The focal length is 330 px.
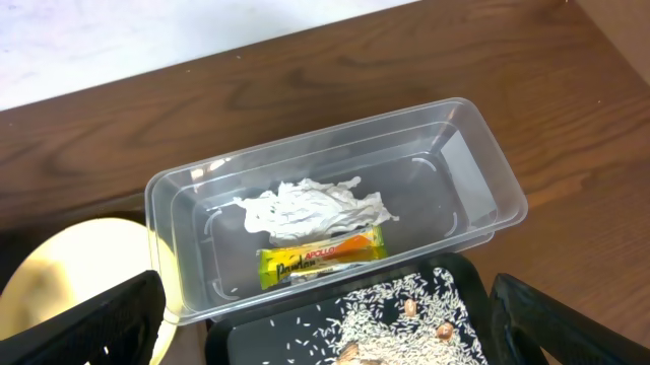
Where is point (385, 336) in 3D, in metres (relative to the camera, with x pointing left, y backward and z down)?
(-0.065, -0.340, 0.160)

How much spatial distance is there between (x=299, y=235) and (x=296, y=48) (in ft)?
0.934

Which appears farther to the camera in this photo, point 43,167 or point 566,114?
point 566,114

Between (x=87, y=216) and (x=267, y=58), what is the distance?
0.309m

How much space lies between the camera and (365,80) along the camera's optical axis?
0.465 m

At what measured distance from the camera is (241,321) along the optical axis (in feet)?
1.126

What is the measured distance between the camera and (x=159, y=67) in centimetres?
46.6

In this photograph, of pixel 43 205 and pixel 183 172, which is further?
pixel 43 205

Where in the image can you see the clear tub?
(477, 193)

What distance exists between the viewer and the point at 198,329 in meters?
0.341

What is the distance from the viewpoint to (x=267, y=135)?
0.429m

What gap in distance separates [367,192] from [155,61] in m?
0.342

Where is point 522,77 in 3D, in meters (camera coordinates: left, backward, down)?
(-0.289, -0.472, -0.150)

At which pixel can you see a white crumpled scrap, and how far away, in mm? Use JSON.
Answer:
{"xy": [310, 207], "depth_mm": 367}

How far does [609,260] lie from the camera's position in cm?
37.6

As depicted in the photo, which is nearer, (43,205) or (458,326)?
(458,326)

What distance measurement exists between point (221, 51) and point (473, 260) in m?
0.438

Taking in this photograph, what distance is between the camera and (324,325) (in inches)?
13.50

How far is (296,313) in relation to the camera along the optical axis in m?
0.347

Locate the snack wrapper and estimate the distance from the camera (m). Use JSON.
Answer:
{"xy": [323, 254], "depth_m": 0.345}
